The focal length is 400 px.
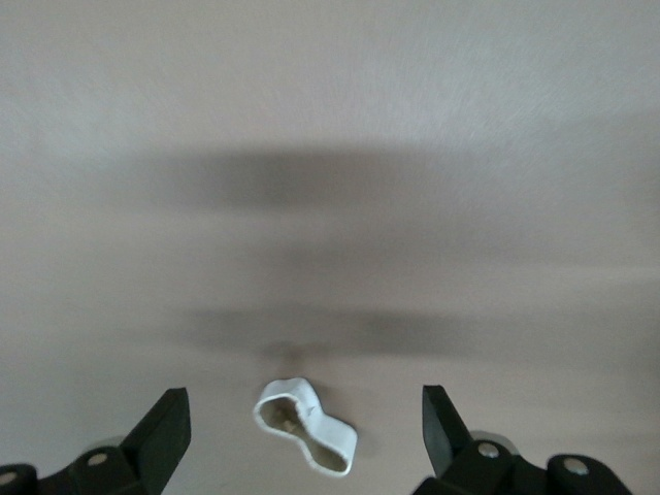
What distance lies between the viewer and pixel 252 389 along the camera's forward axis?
244 mm

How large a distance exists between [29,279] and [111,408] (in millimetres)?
97

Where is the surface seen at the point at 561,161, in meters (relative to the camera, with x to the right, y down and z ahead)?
(0.110, -0.042, 0.191)

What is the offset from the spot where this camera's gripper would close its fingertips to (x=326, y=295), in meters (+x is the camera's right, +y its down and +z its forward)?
(0.007, -0.034, 0.059)

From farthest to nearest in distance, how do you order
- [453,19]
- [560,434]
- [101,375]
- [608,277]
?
[101,375] > [560,434] > [608,277] > [453,19]

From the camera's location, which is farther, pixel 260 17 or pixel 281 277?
pixel 281 277

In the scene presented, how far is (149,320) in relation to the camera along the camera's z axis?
241 millimetres

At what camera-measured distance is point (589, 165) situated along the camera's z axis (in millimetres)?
190

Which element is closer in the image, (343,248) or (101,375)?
(343,248)

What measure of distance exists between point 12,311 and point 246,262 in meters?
0.161

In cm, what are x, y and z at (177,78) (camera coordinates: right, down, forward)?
(-7.9, -8.7, 20.2)

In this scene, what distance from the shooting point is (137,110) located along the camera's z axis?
209mm

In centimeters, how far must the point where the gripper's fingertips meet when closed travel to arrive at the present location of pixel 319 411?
8.4

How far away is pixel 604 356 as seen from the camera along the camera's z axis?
0.697 feet

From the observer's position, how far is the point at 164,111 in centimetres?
20.7

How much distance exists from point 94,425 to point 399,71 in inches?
11.45

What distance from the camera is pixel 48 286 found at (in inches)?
9.56

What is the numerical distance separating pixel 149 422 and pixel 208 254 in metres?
0.114

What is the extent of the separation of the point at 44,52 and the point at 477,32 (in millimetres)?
218

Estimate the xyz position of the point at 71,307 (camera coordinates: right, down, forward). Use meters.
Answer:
(-0.162, 0.036, 0.245)

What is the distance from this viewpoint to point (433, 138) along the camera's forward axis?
19.5 centimetres

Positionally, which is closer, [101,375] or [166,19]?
[166,19]

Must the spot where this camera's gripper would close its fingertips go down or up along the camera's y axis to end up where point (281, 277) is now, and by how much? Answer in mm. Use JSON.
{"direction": "up", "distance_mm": 44}

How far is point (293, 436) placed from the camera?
0.236 metres

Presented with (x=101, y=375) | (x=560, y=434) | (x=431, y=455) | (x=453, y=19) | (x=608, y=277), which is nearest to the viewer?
(x=431, y=455)

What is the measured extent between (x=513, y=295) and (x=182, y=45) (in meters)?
0.212

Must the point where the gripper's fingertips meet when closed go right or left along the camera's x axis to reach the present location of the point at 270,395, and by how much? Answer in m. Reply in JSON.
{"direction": "left", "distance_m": 0.025}
